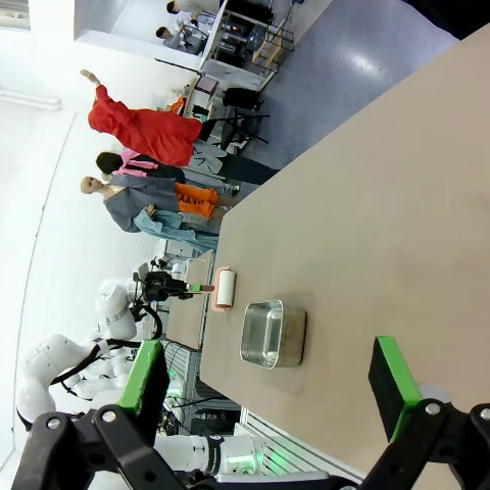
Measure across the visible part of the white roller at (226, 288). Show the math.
True size ≈ 10.8 cm
Opposite edges: (224, 307), (228, 270)
Size in pixels = √((228 − 224)² + (307 − 270)²) = 37 px
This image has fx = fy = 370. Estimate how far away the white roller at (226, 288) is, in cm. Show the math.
Depth = focal length × true size / size in pixels = 370 × 10.8 / 37 = 108.0 cm
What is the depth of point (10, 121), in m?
4.060
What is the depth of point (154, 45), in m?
3.783
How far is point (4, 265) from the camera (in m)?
3.893
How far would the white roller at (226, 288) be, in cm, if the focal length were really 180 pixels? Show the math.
Depth = focal length × true size / size in pixels = 180 × 10.8 / 37 = 52.5 cm
